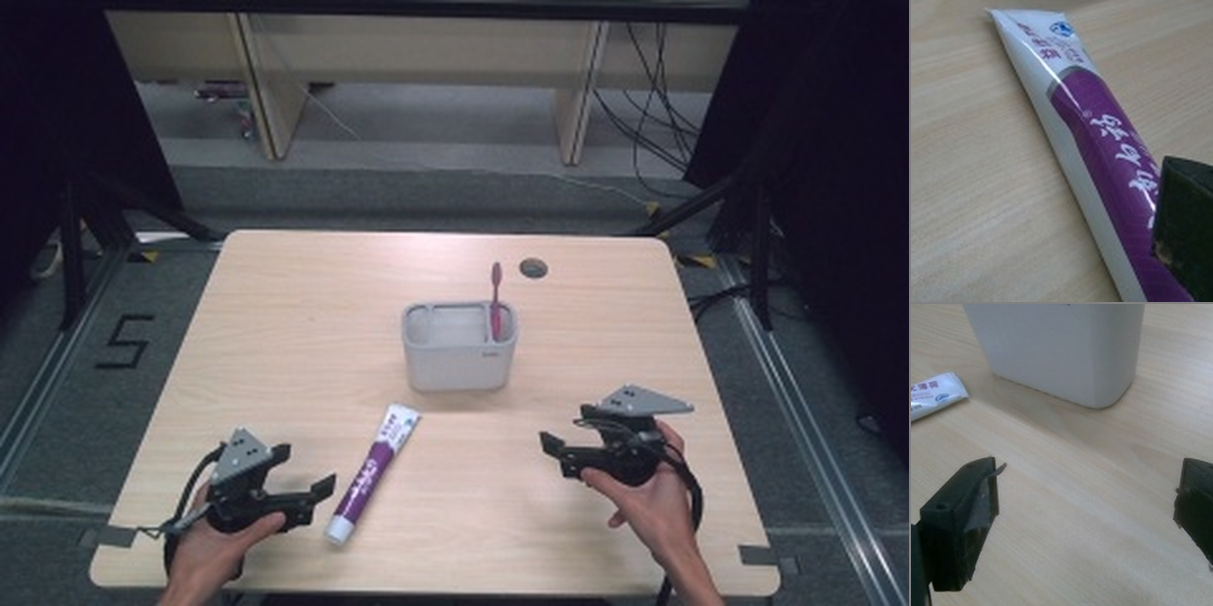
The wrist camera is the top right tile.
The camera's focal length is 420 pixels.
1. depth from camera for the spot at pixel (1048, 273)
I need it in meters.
I'd say 0.145 metres.
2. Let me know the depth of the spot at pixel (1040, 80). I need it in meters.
Estimated at 0.181 metres.
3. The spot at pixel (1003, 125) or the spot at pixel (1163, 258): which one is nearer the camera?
It looks like the spot at pixel (1163, 258) is nearer.
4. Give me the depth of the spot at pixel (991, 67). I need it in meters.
0.202 metres.
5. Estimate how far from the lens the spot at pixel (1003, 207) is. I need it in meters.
Somewhere near 0.155 metres.
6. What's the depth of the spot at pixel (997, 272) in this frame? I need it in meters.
0.138 metres from the camera.
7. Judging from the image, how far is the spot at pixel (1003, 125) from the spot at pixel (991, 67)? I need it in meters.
Close to 0.038 metres.
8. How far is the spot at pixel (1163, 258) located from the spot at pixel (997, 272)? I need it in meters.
Best guess: 0.059 metres.
